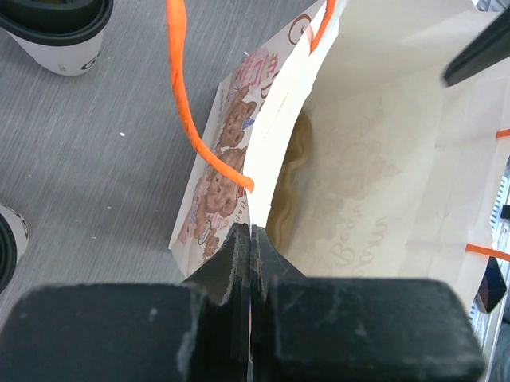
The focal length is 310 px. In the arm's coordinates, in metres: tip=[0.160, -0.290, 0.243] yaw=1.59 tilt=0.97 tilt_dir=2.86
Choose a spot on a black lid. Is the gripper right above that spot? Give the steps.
Black lid: pixel (8, 242)
Going straight down, the gripper lands at: (204, 221)
Gap right in the picture ≈ -0.125 m
Gap up in the picture ≈ -0.013 m
Picture right, in the arm's axes = (cos(yaw), sin(yaw)) = (cos(1.59), sin(1.59)) = (-0.019, 1.000)
Picture up, in the arm's axes = (-sin(yaw), cos(yaw)) = (-1.000, -0.019)
Move = gap right × picture right + gap up × picture up = -0.125 × (-0.019, 1.000) + (-0.013) × (-1.000, -0.019) = (0.015, -0.125) m
New position = tip + move = (0.160, -0.290) + (0.015, -0.125) = (0.175, -0.415) m
Distance to move = √(0.015² + (-0.125)²) = 0.126 m
Lined up (within 0.02 m)? 0.126 ≥ 0.02, so no
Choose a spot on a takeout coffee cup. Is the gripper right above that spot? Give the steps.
Takeout coffee cup: pixel (69, 53)
Going straight down, the gripper lands at: (204, 221)
Gap right in the picture ≈ -0.094 m
Gap up in the picture ≈ 0.134 m
Picture right, in the arm's axes = (cos(yaw), sin(yaw)) = (cos(1.59), sin(1.59)) = (-0.019, 1.000)
Picture up, in the arm's axes = (-sin(yaw), cos(yaw)) = (-1.000, -0.019)
Move = gap right × picture right + gap up × picture up = -0.094 × (-0.019, 1.000) + 0.134 × (-1.000, -0.019) = (-0.132, -0.097) m
New position = tip + move = (0.160, -0.290) + (-0.132, -0.097) = (0.028, -0.387) m
Distance to move = √((-0.132)² + (-0.097)²) = 0.164 m
Lined up (within 0.02 m)? 0.164 ≥ 0.02, so no
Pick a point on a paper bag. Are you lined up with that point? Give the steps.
Paper bag: pixel (399, 182)
Going straight down, the gripper lands at: (204, 221)
Gap right in the picture ≈ 0.139 m
Gap up in the picture ≈ 0.028 m
Picture right, in the arm's axes = (cos(yaw), sin(yaw)) = (cos(1.59), sin(1.59)) = (-0.019, 1.000)
Picture up, in the arm's axes = (-sin(yaw), cos(yaw)) = (-1.000, -0.019)
Move = gap right × picture right + gap up × picture up = 0.139 × (-0.019, 1.000) + 0.028 × (-1.000, -0.019) = (-0.031, 0.138) m
New position = tip + move = (0.160, -0.290) + (-0.031, 0.138) = (0.129, -0.152) m
Distance to move = √((-0.031)² + 0.138²) = 0.141 m
Lined up (within 0.02 m)? 0.141 ≥ 0.02, so no
